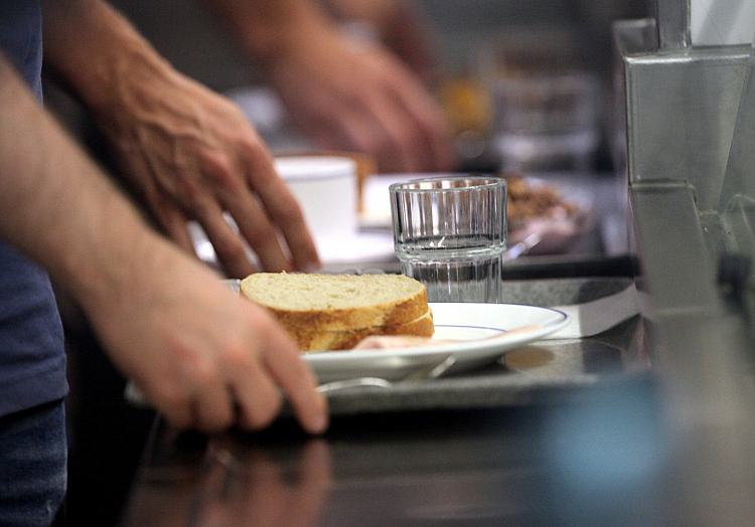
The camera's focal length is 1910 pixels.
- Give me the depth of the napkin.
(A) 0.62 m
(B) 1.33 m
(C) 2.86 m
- B
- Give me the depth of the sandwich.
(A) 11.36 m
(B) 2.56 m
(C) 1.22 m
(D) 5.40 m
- C
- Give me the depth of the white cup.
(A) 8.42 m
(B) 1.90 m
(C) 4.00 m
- B
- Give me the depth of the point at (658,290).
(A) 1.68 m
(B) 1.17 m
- B
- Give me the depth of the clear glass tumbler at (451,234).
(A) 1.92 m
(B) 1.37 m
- B
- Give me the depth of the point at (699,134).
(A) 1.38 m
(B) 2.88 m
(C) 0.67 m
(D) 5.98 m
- A
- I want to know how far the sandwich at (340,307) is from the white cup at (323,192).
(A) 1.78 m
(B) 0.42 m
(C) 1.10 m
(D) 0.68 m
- D
